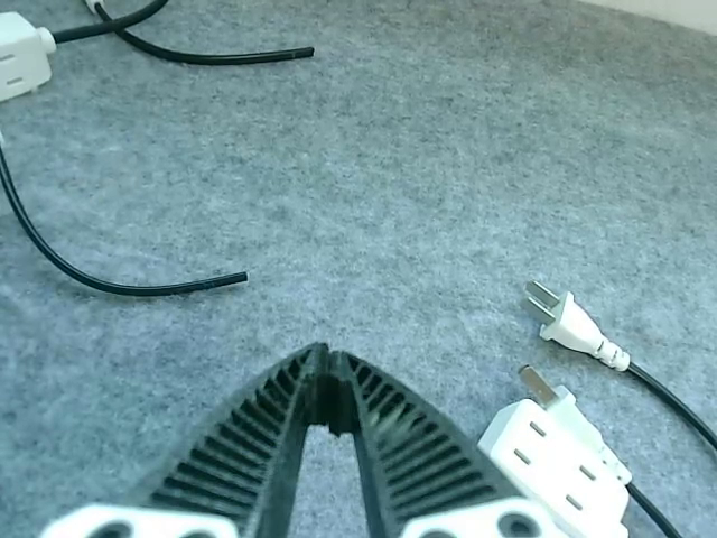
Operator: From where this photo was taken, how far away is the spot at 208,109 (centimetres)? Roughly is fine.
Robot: Around 26cm.
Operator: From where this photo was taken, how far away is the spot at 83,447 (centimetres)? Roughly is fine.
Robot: Around 16cm.
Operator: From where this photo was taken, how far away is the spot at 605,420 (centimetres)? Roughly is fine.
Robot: Around 21cm.
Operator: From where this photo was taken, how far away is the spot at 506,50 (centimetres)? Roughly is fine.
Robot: Around 35cm.
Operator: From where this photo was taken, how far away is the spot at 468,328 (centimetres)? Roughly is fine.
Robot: Around 22cm.
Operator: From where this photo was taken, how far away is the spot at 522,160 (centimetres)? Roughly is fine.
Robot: Around 29cm.
